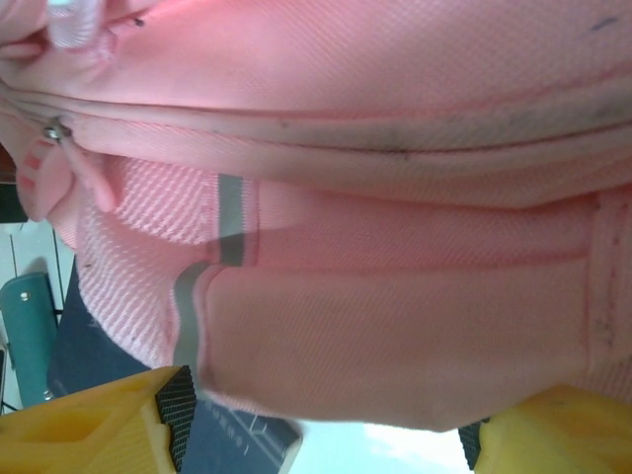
* **viewer distance to the spot at pixel (474, 219):** 0.08 m
* **camera depth of the spot at pixel (525, 428):** 0.06 m
* **the spot at pixel (336, 214)/the spot at pixel (169, 271) closer to camera:** the spot at pixel (336, 214)
